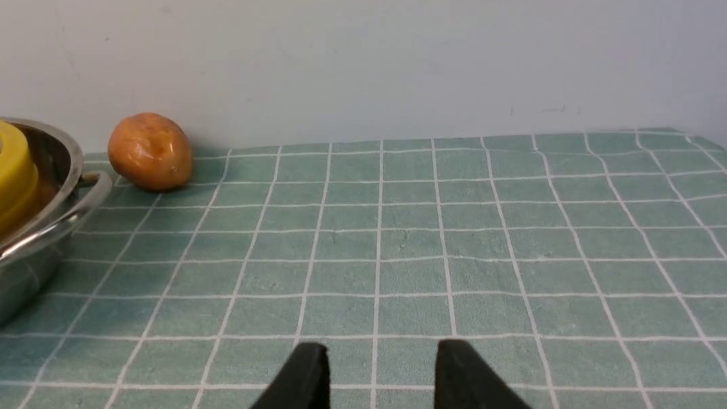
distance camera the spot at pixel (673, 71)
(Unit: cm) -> 53.1
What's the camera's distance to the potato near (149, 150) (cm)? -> 51.1
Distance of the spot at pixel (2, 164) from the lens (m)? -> 0.382
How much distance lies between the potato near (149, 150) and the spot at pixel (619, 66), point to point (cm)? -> 40.3
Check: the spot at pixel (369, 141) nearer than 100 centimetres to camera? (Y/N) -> Y
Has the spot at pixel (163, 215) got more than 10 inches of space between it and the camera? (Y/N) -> Y
